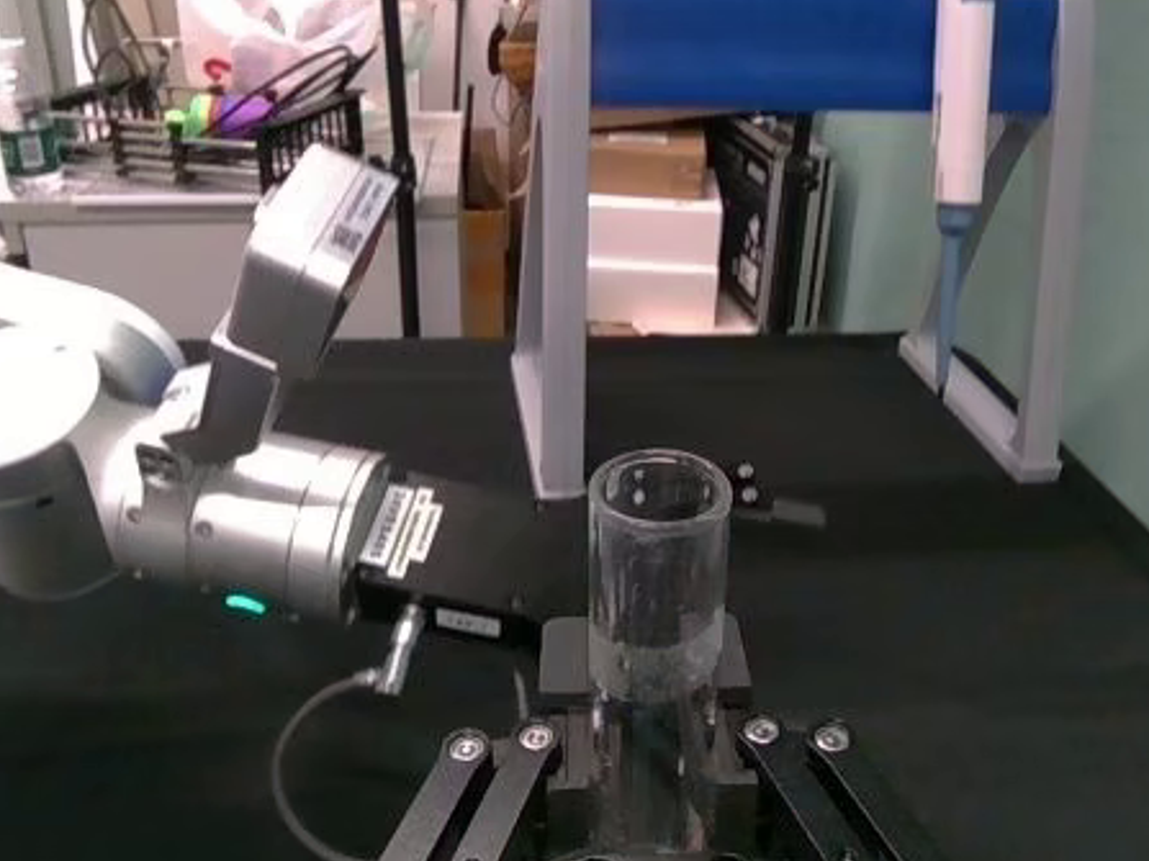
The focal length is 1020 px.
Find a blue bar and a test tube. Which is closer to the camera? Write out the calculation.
Blue bar: pixel (682, 42), depth ~ 51.5 cm
Test tube: pixel (659, 505), depth ~ 14.6 cm
Compare the depths: 14.6 < 51.5
Closer to the camera: test tube
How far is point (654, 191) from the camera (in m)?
1.775
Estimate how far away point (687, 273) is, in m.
1.758
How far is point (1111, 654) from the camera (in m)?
0.458
